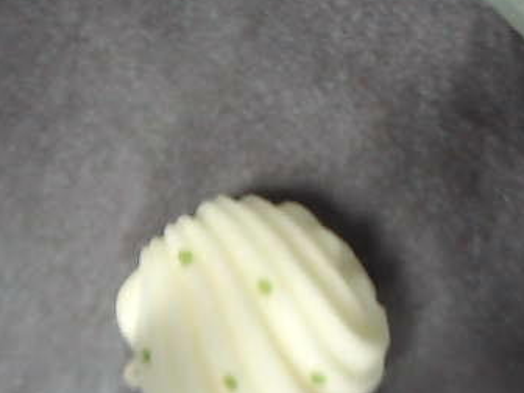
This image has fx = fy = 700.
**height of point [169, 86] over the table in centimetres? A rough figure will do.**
0

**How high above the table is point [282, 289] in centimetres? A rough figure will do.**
3

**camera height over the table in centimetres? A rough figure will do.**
16

